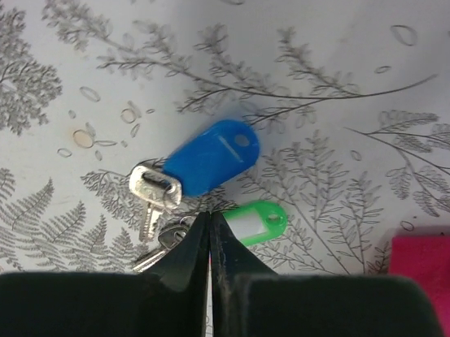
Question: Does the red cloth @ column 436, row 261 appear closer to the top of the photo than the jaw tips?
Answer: no

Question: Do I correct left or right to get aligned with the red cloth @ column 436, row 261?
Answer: right

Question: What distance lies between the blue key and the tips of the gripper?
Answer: ~40 millimetres

